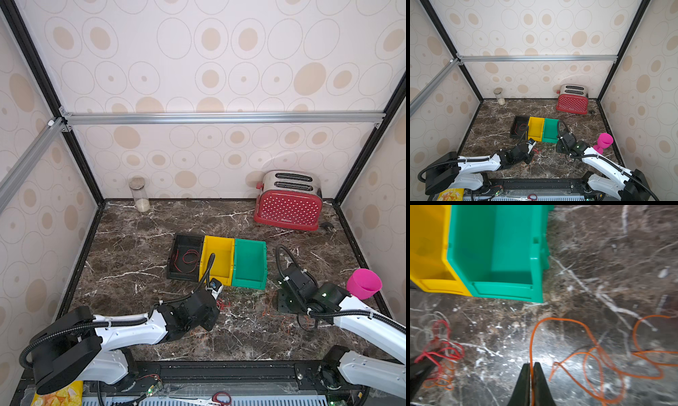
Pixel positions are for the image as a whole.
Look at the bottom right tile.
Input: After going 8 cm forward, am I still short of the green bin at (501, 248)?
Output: yep
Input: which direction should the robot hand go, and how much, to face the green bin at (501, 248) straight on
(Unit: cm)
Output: left: 5.7 cm, up: 8.2 cm
